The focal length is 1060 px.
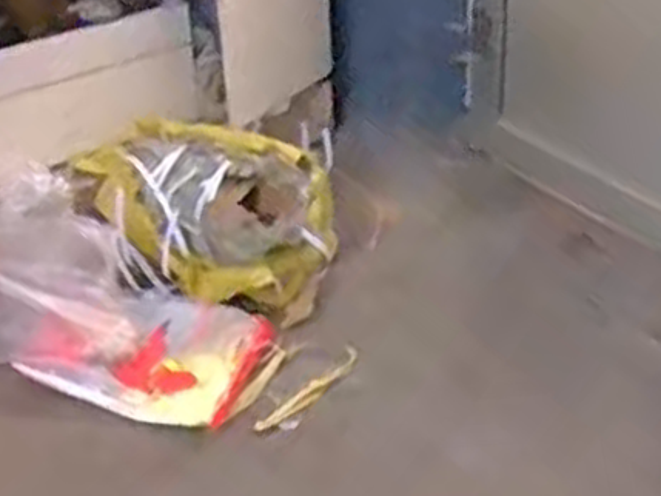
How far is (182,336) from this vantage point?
4.796 feet

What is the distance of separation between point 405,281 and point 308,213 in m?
0.171

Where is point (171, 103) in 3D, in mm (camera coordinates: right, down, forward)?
(-257, -233, 1704)

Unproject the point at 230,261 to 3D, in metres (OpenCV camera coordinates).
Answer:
(-0.140, 0.018, 1.474)

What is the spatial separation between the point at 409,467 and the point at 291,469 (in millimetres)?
140

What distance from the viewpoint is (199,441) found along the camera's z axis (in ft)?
4.356

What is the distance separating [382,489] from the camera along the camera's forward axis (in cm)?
122.9

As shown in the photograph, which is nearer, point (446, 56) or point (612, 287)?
point (612, 287)

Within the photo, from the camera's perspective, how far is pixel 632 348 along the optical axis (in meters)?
1.349

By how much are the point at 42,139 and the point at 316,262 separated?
1.498ft

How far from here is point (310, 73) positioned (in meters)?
1.939

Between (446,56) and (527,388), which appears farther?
(446,56)

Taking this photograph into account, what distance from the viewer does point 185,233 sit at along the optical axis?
1521mm

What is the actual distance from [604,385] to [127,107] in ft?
2.751

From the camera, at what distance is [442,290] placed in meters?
1.489

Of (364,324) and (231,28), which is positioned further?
(231,28)

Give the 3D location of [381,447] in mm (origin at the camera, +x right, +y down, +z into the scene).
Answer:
(60, 238, 1274)

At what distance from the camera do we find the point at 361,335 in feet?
4.829

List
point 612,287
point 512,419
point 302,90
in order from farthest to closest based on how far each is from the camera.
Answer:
point 302,90, point 612,287, point 512,419

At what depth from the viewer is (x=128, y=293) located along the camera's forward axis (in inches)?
58.15

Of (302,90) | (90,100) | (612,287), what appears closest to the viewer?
(612,287)

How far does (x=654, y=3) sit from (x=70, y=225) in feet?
2.827

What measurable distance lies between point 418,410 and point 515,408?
0.117 m
